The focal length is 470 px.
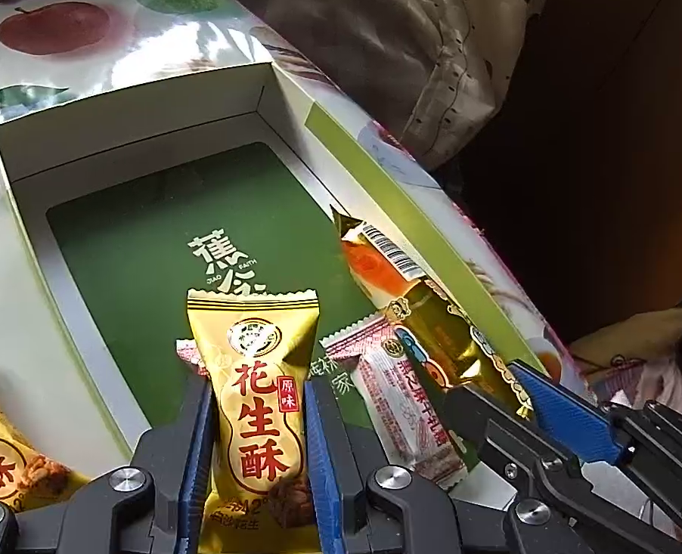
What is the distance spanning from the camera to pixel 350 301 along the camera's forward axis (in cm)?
20.4

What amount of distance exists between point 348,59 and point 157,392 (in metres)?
0.50

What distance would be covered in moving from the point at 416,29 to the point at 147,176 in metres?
0.48

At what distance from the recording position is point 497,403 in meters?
0.14

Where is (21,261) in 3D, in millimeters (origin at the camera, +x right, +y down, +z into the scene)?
(-127, -6, 155)

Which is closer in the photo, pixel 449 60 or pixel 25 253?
pixel 25 253

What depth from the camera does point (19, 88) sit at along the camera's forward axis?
20.2cm

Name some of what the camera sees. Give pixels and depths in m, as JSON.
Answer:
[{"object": "open green-bottomed box", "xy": [137, 234], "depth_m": 0.180}, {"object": "gold peanut-candy packet", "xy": [258, 416], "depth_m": 0.109}]

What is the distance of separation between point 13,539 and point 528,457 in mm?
130

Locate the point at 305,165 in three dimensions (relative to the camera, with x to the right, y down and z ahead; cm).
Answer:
(-1.8, -5.8, 24.0)

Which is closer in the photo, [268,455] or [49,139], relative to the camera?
[268,455]

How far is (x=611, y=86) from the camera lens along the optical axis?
687 millimetres

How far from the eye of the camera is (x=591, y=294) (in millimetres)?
855

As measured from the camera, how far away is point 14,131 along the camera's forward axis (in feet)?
0.49

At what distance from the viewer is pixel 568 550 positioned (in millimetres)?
61

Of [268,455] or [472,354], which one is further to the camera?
[472,354]

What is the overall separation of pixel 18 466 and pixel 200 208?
134 mm

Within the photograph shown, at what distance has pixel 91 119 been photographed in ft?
0.57
